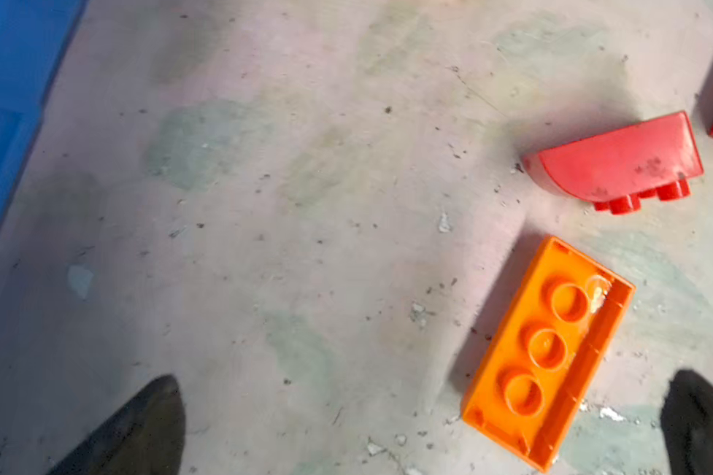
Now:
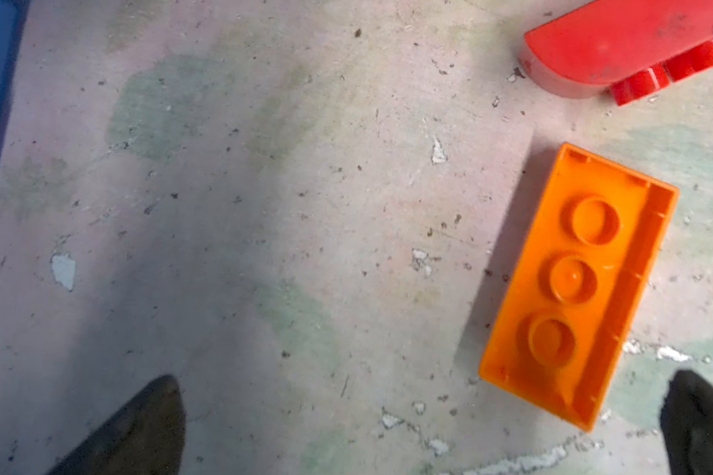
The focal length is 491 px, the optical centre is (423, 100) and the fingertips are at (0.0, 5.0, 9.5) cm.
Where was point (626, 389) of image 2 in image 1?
[573, 439]
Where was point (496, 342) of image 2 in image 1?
[478, 390]
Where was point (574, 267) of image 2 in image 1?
[547, 336]
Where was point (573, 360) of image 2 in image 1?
[537, 411]
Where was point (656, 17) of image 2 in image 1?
[638, 157]
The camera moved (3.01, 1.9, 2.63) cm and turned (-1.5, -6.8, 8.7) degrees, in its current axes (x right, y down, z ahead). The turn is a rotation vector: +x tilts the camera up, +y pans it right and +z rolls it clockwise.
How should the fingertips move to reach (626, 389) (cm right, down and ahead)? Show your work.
Match in image 1: (573, 439)
Lens distortion: small
Without the rotation = (573, 439) rotated by (1.5, 6.8, -8.7) degrees = (687, 405)
Parallax in x = 687 - 626 = 61 px
Pixels from centre = 687 - 423 = 264 px
Depth = (focal length * move right - pixels from centre * move ahead) / parallax = (491 * 3.01 - 264 * 2.63) / 61 = (1477.91 - 694.32) / 61 = 783.59 / 61 = 12.8 cm
Right of the camera ~ 5.3 cm
Down from the camera ~ 7.0 cm
From the fingertips = (right, down, depth) - fingertips = (5.3, 7.0, 12.8) - (0.0, 5.0, 9.5) = (5.3, 2.0, 3.3) cm
Between the fingers? no
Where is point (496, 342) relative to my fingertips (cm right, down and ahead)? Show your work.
Match in image 1: (478, 390)
Lens distortion: small
Without the rotation = (478, 390) rotated by (1.5, 6.8, -8.7) degrees = (580, 364)
Parallax in x = 580 - 496 = 84 px
Pixels from centre = 580 - 423 = 157 px
Depth = (focal length * move right - pixels from centre * move ahead) / parallax = (491 * 3.01 - 157 * 2.63) / 84 = (1477.91 - 412.91) / 84 = 1065 / 84 = 12.7 cm
Right of the camera ~ 1.9 cm
Down from the camera ~ 5.8 cm
From the fingertips = (right, down, depth) - fingertips = (1.9, 5.8, 12.7) - (0.0, 5.0, 9.5) = (1.9, 0.8, 3.2) cm
Between the fingers? no
